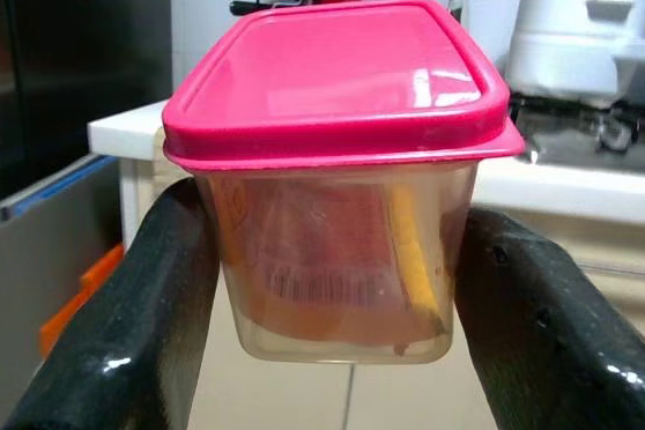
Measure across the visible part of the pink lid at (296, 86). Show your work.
True span ≈ 6.1 cm
Opposite edges: (176, 93), (498, 76)
Span in pixels = sqrt((498 - 176)^2 + (93 - 76)^2) = 322 px
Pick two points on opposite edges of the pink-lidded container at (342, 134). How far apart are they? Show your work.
True span ≈ 10.2 cm
Opposite edges: (334, 5), (358, 360)
Span in pixels = sqrt((358 - 334)^2 + (360 - 5)^2) = 356 px
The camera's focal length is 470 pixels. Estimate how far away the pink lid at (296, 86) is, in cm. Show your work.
Depth = focal length * true span / span in pixels = 470 * 6.1 / 322 = 8.9 cm
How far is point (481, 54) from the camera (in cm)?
9.4
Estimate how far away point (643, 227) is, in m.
0.45
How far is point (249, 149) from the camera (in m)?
0.07
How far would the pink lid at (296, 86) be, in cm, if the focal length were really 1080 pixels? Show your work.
Depth = focal length * true span / span in pixels = 1080 * 6.1 / 322 = 20.5 cm
